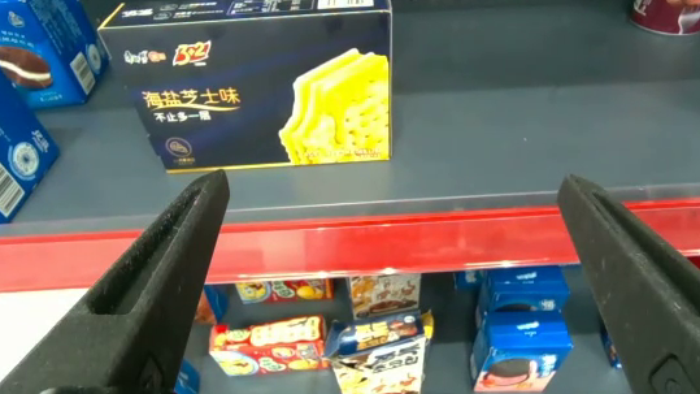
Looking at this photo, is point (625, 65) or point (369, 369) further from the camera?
point (369, 369)

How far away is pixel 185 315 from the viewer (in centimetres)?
9.4

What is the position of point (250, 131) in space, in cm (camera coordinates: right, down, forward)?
(-6.5, -4.3, 28.2)

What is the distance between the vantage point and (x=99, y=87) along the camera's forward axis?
390 millimetres

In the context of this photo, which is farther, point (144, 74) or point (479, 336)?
point (479, 336)

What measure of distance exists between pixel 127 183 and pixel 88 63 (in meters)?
0.161

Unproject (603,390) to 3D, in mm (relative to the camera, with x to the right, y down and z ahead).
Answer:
(351, 268, 570)

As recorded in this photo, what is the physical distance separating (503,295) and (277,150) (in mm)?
381

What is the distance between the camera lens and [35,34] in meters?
0.335

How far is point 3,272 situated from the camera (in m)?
0.287

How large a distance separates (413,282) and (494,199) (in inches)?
14.74

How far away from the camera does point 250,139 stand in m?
0.287

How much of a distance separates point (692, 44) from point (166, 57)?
1.482ft

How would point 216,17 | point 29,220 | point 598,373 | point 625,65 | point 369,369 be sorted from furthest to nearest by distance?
1. point 598,373
2. point 369,369
3. point 625,65
4. point 29,220
5. point 216,17

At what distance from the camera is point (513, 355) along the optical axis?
0.500 metres

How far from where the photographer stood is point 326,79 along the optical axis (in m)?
0.257

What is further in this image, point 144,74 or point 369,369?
point 369,369

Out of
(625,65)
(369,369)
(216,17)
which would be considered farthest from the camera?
(369,369)

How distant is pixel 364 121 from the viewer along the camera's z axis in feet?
0.913

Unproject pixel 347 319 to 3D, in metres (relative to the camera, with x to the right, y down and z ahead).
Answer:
(-0.003, 0.180, 0.626)

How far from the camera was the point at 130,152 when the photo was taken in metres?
0.322

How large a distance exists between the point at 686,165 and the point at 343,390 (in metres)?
0.425

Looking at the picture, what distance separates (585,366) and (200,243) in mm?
656
